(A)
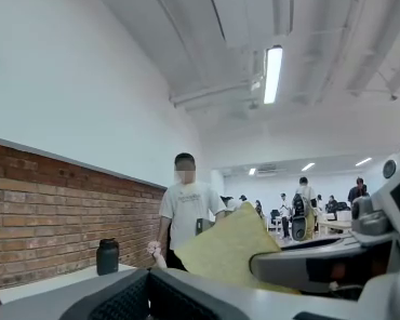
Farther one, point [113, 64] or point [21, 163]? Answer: Point [113, 64].
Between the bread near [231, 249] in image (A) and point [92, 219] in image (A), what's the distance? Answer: Approx. 1058 mm.
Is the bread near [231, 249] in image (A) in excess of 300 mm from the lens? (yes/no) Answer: No.
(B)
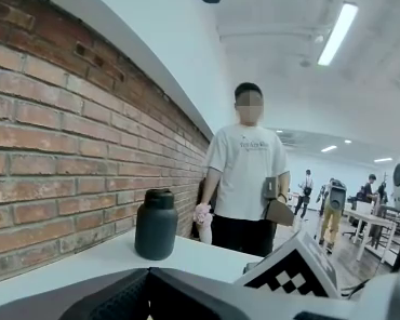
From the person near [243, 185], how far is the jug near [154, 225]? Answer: Approx. 710 mm.
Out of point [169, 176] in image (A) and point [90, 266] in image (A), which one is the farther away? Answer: Point [169, 176] in image (A).
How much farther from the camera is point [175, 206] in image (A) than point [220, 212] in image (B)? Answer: 339 mm.
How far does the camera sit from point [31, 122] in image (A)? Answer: Approx. 485 mm.
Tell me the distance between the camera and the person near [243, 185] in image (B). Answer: Approx. 1021 mm.
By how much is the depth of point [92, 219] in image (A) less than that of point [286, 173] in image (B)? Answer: 246 mm.
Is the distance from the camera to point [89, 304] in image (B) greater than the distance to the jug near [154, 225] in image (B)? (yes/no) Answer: No.
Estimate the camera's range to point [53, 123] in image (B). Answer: Approx. 296 mm.
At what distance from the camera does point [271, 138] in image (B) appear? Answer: Approx. 1147 mm.
